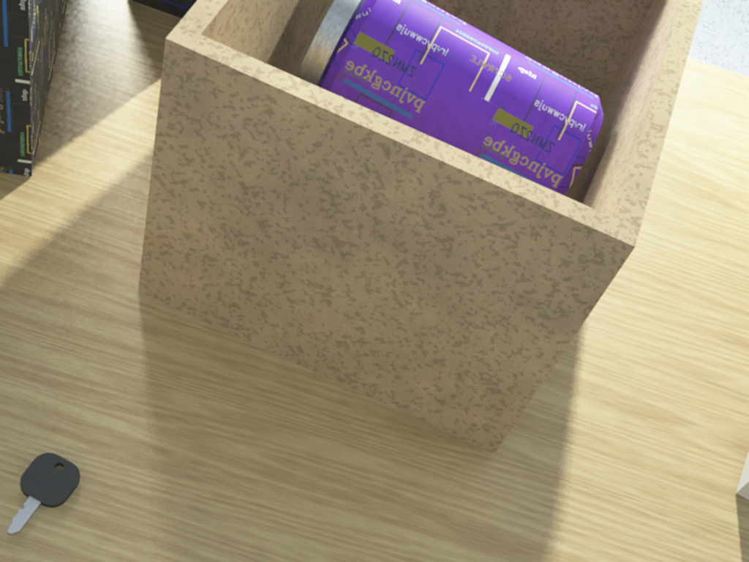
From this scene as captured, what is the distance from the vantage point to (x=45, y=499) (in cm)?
47.4

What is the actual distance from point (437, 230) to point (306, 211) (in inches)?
2.34

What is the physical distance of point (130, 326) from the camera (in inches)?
21.30

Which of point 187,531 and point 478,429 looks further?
point 478,429

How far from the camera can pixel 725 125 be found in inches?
29.60

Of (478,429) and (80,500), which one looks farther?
(478,429)

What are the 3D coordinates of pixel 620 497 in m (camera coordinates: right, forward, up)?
(0.125, 0.549, -0.110)

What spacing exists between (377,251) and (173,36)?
12.4cm

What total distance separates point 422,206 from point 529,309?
6.7 cm

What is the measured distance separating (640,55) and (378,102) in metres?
0.168

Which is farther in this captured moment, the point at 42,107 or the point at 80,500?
the point at 42,107

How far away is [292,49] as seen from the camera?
24.04 inches

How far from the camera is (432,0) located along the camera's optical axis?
28.20 inches

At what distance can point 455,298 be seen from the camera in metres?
0.473

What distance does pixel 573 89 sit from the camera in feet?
1.764

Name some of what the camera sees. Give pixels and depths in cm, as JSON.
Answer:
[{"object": "jar", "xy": [454, 86], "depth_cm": 52.0}]

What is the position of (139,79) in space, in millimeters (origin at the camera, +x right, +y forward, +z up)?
(-141, 645, 120)

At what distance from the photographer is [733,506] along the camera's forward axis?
56.2 centimetres
